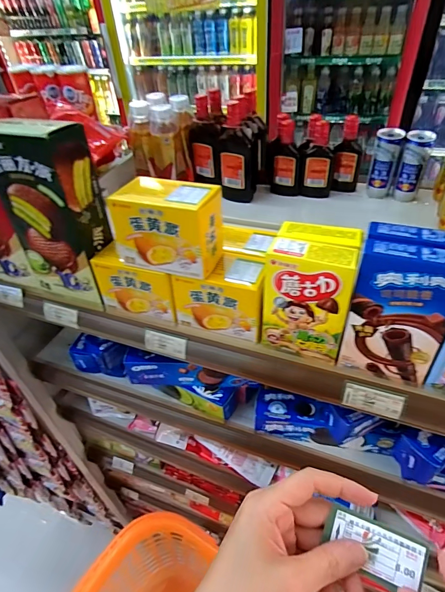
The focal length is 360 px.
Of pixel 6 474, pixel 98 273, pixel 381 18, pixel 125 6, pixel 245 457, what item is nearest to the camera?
pixel 98 273

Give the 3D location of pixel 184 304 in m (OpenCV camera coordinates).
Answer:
(-0.047, 0.011, 0.441)

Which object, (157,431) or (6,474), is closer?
(157,431)

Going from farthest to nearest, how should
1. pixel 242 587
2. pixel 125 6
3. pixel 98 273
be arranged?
pixel 125 6 → pixel 98 273 → pixel 242 587

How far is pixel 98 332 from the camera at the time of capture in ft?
1.748

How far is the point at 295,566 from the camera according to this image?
231mm

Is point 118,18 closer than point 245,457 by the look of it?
No

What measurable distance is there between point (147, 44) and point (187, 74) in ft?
1.060

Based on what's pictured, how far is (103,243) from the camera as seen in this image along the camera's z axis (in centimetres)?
46.9

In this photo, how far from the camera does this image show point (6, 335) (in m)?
0.643

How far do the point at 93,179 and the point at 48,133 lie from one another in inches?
3.09

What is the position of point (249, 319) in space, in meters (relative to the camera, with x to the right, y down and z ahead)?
(0.031, 0.027, 0.418)

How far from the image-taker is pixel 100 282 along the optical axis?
0.462 m

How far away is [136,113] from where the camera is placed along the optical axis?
0.805 metres

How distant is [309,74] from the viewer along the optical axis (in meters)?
1.854

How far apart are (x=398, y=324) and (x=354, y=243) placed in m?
0.089

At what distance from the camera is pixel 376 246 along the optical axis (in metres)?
0.327

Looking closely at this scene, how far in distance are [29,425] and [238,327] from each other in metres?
0.518

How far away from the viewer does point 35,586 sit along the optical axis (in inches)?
59.93

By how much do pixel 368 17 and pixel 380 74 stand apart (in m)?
0.247

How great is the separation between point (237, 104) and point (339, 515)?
0.705 metres

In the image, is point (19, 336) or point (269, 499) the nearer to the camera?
point (269, 499)

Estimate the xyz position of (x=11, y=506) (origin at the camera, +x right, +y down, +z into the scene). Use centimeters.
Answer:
(-81.0, 81.0, 137.8)
